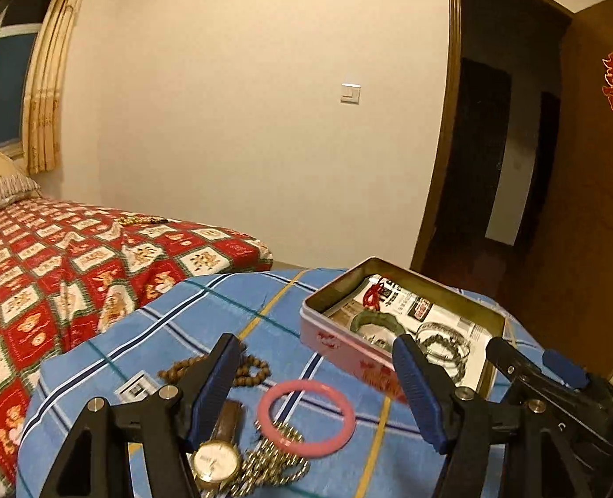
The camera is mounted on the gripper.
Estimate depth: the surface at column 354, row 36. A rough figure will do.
About 0.98 m.
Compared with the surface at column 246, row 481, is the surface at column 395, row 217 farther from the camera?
Yes.
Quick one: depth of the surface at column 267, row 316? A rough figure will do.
About 0.29 m.
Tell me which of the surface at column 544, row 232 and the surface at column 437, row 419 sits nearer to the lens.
The surface at column 437, row 419.
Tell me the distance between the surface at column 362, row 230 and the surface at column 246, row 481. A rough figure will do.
About 1.28 m.
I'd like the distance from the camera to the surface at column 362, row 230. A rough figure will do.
About 1.34 m.
